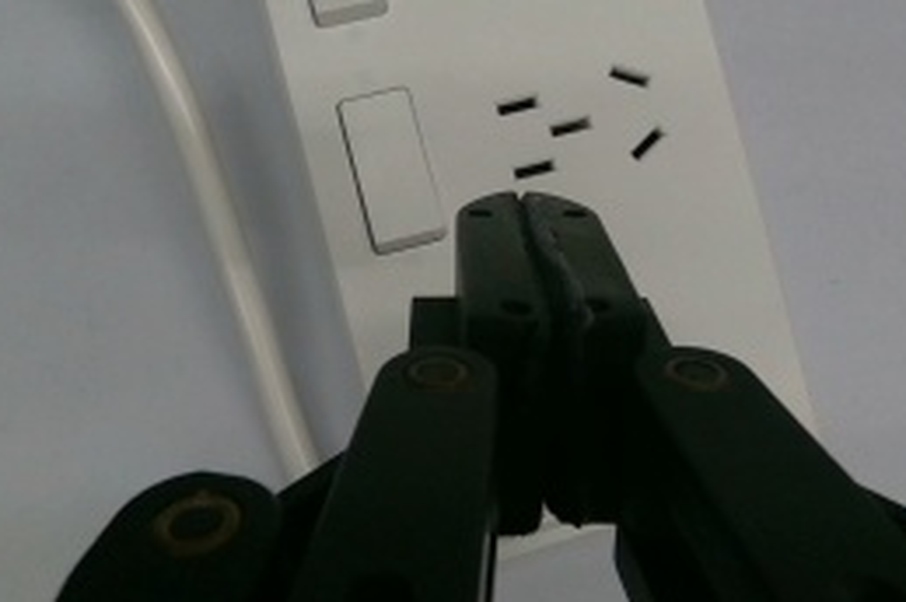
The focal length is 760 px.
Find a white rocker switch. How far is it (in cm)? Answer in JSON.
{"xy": [393, 166], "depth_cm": 14.0}
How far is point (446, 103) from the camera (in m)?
0.143
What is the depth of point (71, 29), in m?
0.159
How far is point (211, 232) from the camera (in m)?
0.143
